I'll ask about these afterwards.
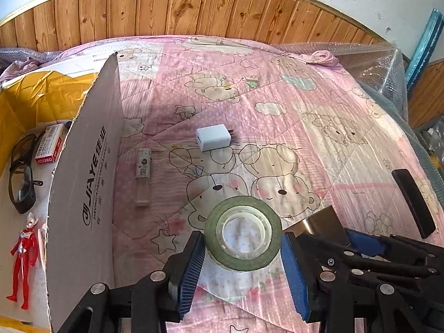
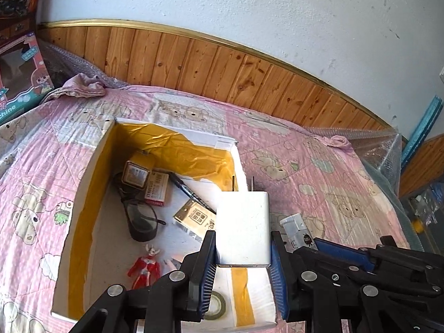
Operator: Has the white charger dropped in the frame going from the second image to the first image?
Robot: no
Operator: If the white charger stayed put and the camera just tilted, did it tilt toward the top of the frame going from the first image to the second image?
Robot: yes
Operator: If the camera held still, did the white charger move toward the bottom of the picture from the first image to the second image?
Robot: yes
